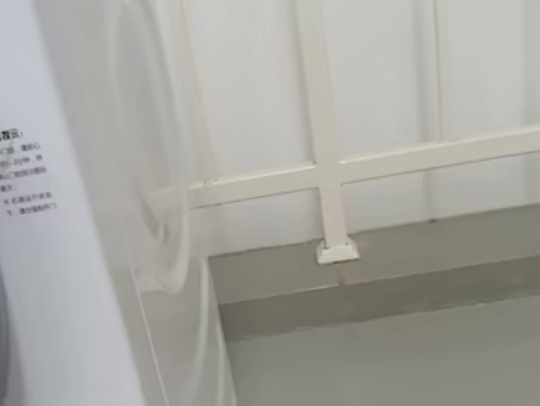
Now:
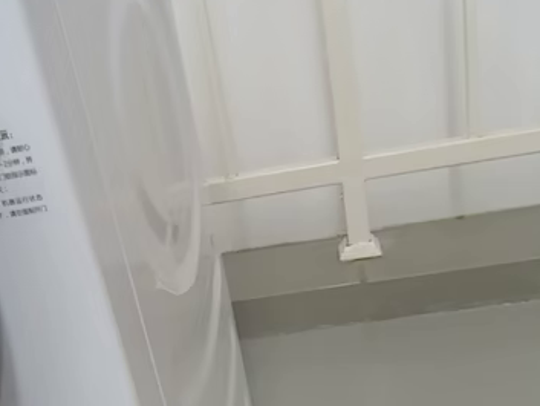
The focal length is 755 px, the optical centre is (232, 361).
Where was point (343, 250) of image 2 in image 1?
[321, 253]
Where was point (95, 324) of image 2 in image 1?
[102, 319]
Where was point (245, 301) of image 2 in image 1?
[229, 304]
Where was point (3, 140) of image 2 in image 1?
[13, 138]
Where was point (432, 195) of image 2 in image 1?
[406, 198]
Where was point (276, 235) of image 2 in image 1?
[254, 239]
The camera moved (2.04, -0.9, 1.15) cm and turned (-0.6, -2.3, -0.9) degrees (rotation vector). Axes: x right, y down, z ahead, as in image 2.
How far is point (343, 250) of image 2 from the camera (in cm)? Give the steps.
Same point in image 1: (321, 253)
Lens distortion: small
Corrected for the turn = (321, 253) rotated by (0.6, 2.3, 0.9) degrees = (354, 246)
Disparity in x = 354 - 343 = 11 px
Pixels from centre = 354 - 232 = 122 px
Depth = (focal length · move right - pixels from centre · move ahead) / disparity = (755 · 2.04 - 122 · 1.15) / 11 = (1540.2 - 140.3) / 11 = 1399.9 / 11 = 127.3 cm
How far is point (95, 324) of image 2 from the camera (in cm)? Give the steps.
Same point in image 1: (102, 319)
Lens distortion: small
Corrected for the turn = (102, 319) rotated by (0.6, 2.3, 0.9) degrees = (134, 310)
Disparity in x = 134 - 95 = 39 px
Pixels from centre = 134 - 232 = -98 px
Depth = (focal length · move right - pixels from centre · move ahead) / disparity = (755 · 2.04 - (-98) · 1.15) / 39 = (1540.2 - (-112.7)) / 39 = 1652.9 / 39 = 42.4 cm
